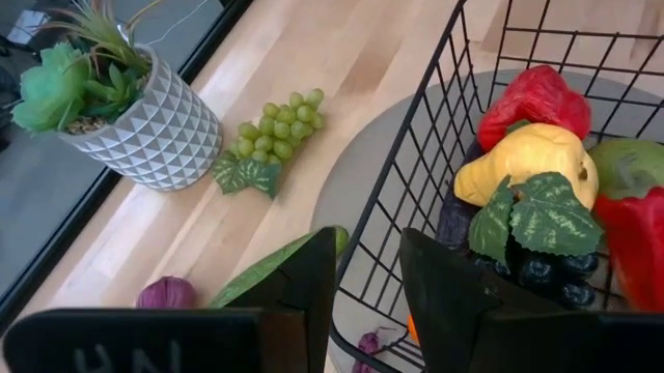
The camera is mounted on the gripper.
Taken left-right from the claw, the yellow fruit at column 524, row 160 is located 0.112m right.
Projected onto the approach axis, the distance from the fingertips to the yellow fruit at column 524, row 160 comes to 0.114m.
